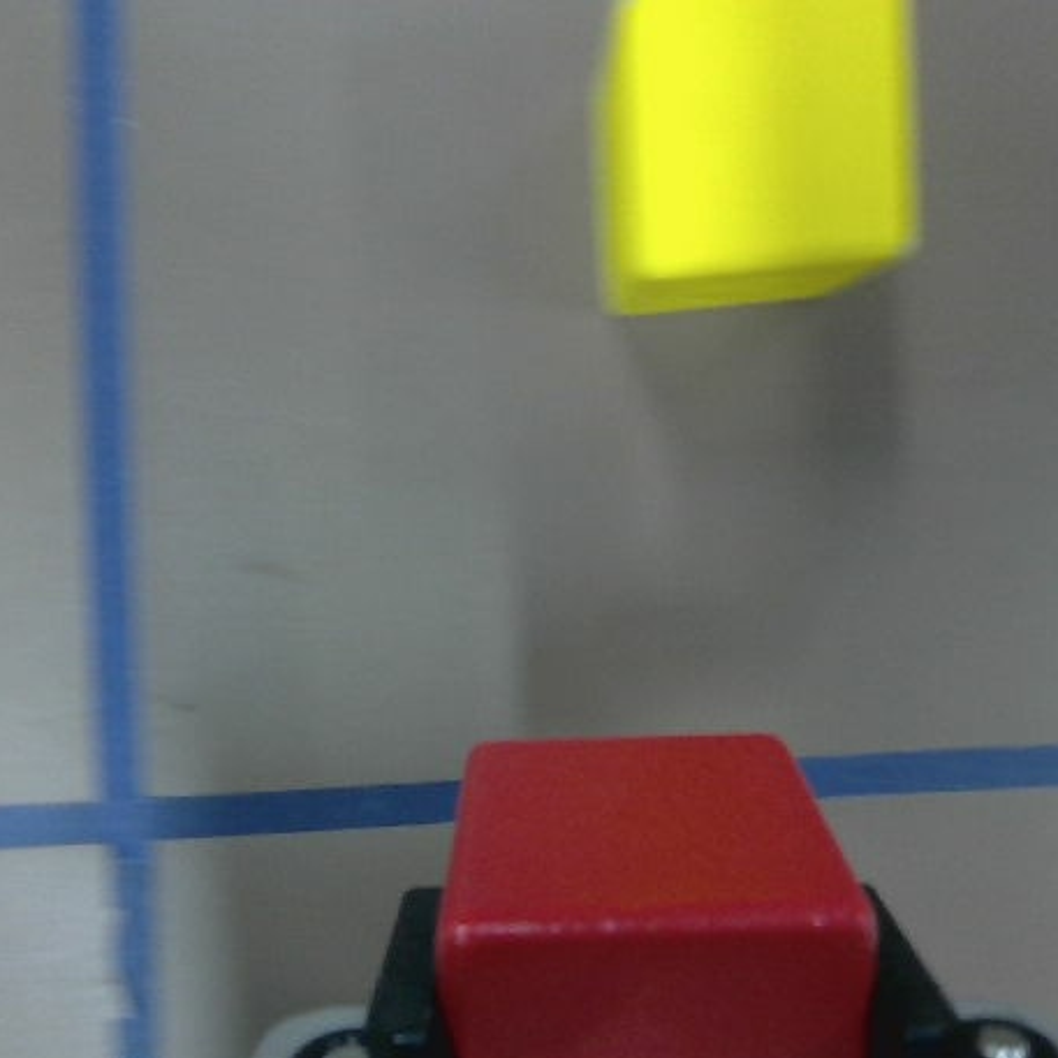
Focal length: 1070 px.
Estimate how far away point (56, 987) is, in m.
0.243
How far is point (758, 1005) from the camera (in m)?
0.126
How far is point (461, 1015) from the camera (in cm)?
12.5
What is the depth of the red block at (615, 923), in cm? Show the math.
Physical span ≈ 5.1 cm
Opposite edges: (441, 923), (873, 923)
Apparent span = 873 - 441 = 432 px
Distance from the camera = focal length * physical span / apparent span = 1070 * 5.1 / 432 = 12.6 cm
